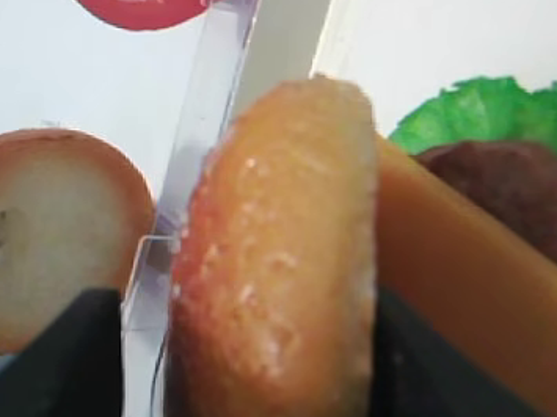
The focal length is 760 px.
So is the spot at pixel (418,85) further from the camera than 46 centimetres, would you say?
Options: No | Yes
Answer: No
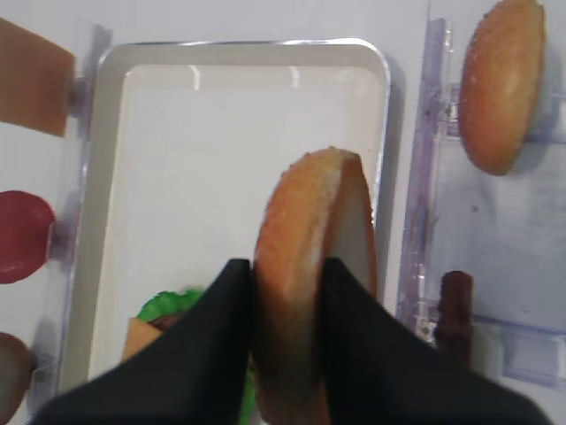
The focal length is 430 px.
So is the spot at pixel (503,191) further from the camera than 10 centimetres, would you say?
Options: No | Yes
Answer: Yes
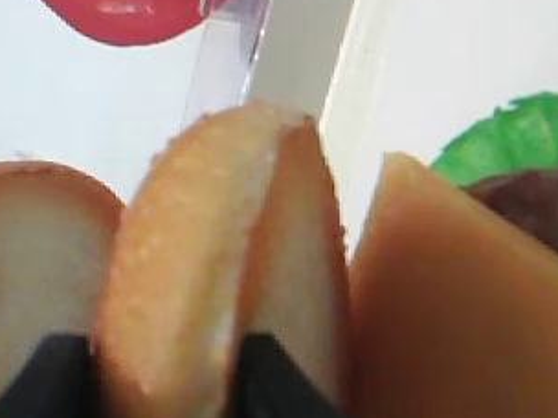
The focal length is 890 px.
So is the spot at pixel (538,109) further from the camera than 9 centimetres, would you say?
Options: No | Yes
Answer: Yes
